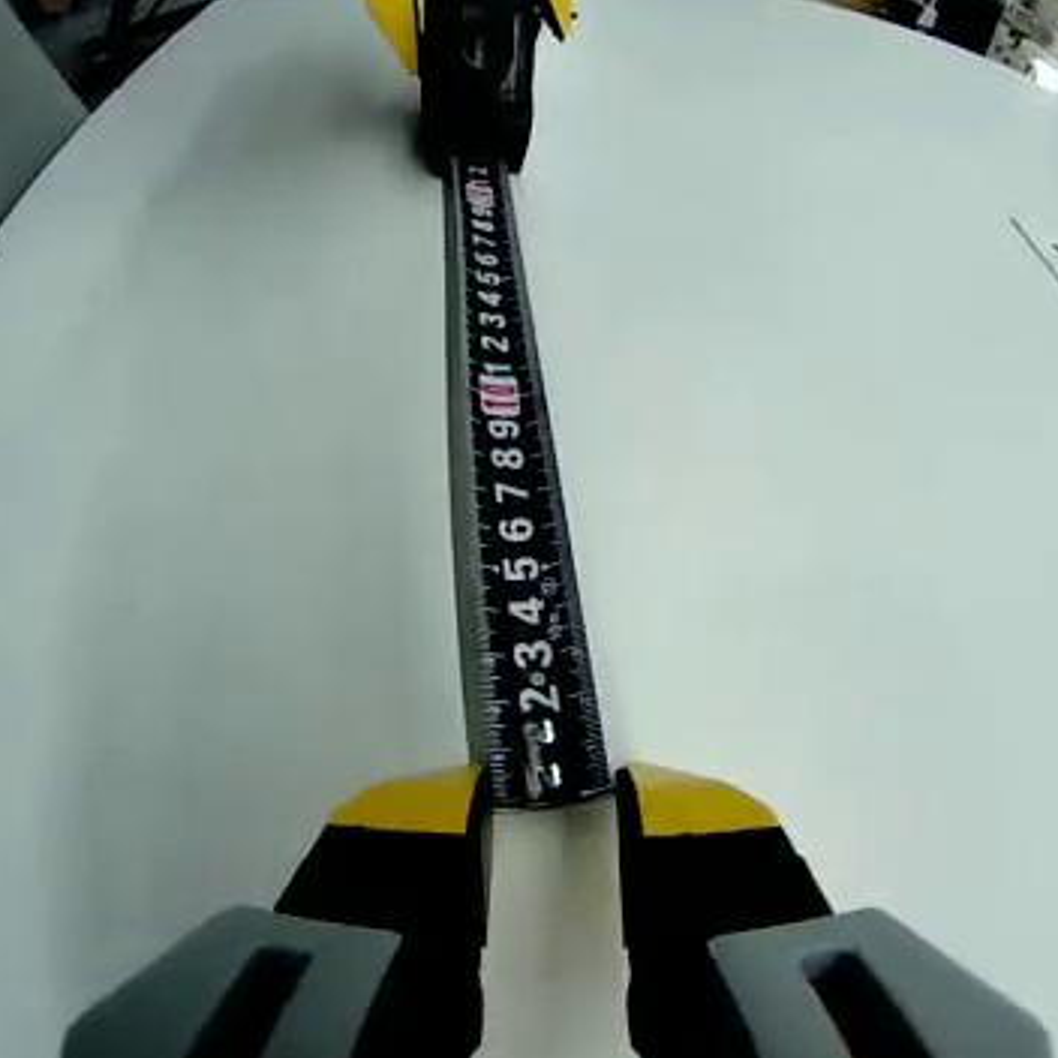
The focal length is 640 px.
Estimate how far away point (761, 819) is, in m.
0.082
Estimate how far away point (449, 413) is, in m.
0.176
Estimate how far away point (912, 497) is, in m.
0.172
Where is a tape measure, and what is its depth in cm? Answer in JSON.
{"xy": [524, 635], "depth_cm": 13.1}
